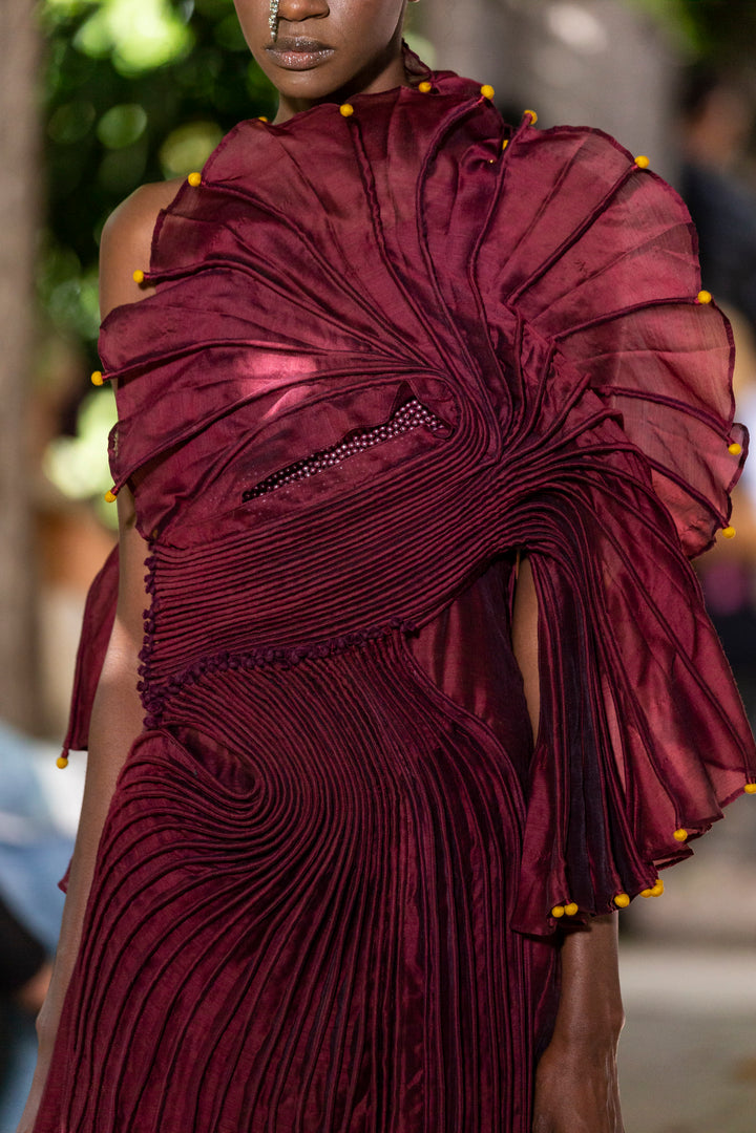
dist the surface at (253, 360) to the fabric cutout slit at pixel (353, 447)? No need to be exact.
-> 0.1 meters
distance the surface at (406, 337) and the surface at (392, 822)
[1] 0.3 meters
[2] 0.7 meters
-> [1] 0.3 meters
What depth does the camera see the fabric cutout slit at?
[1] 1.5 meters
[2] 0.8 meters
-> [1] 1.5 meters
Quick sanity check: the surface at (392, 822) more than 2 meters out from the camera?
[1] No
[2] Yes
-> [1] No
depth from camera for the surface at (253, 360)
[1] 1.0 meters
[2] 1.6 meters
-> [2] 1.6 meters
